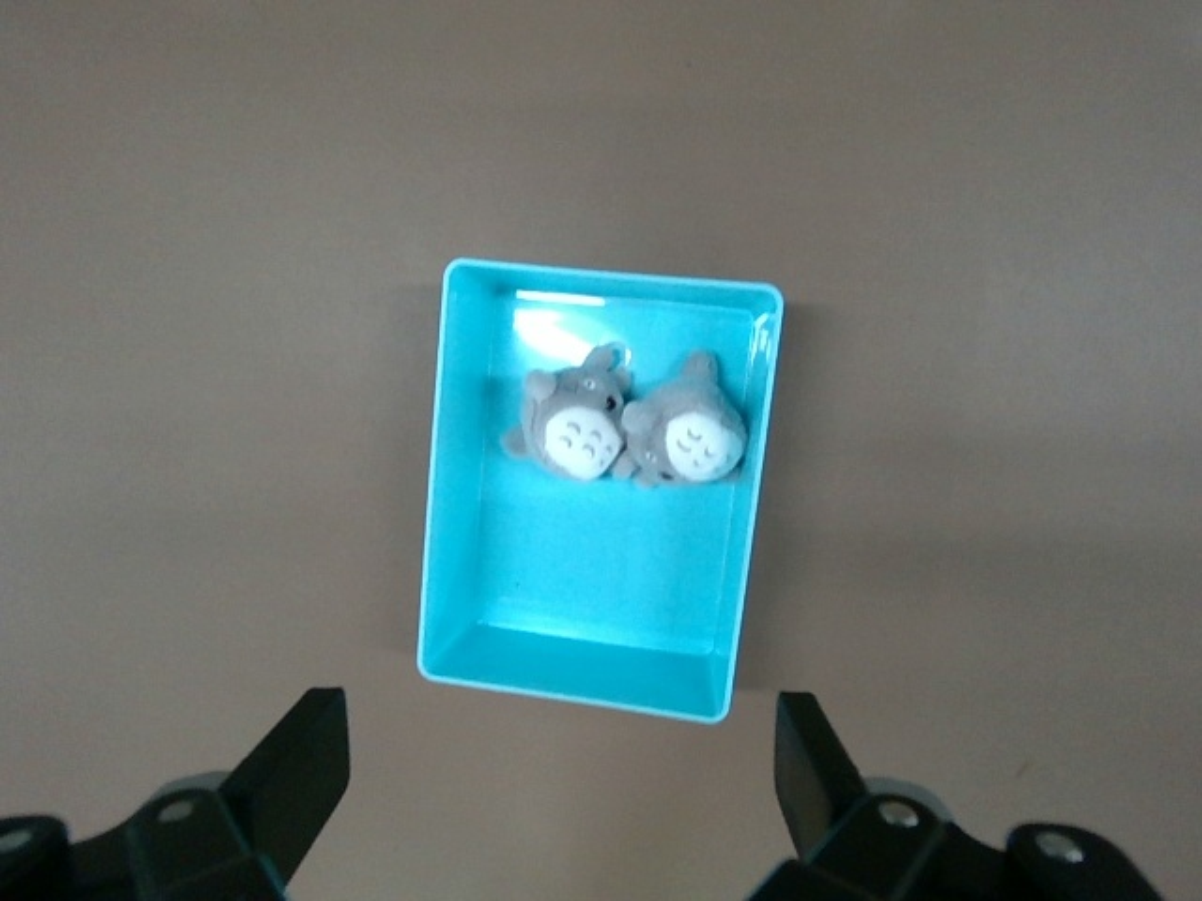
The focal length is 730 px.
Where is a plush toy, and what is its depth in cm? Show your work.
Location: (570, 432)
Endpoints: (551, 472), (599, 346)
Size in the image = √((599 - 551)² + (472 - 346)²) = 135 px
Actual size ≈ 11.1 cm
Distance = focal length · actual size / size in the image = 730 · 11.1 / 135 = 60.0 cm
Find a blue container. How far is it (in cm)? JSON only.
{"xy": [594, 592], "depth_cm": 64.4}
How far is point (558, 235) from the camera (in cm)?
60.9
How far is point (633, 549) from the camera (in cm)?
63.5
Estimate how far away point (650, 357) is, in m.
0.613
